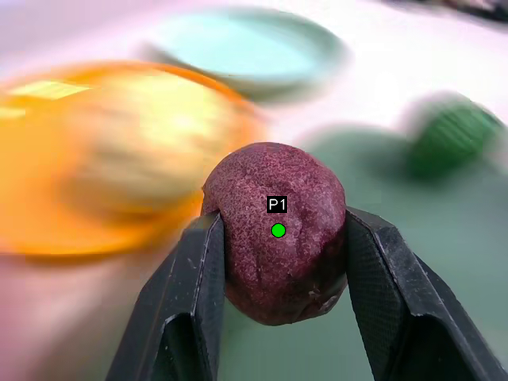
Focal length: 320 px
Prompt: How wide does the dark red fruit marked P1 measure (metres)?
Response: Something like 0.038 m.

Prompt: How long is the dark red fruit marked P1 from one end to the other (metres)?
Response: 0.060 m or so.

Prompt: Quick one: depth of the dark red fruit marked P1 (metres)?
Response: The camera is 0.089 m from the dark red fruit marked P1.

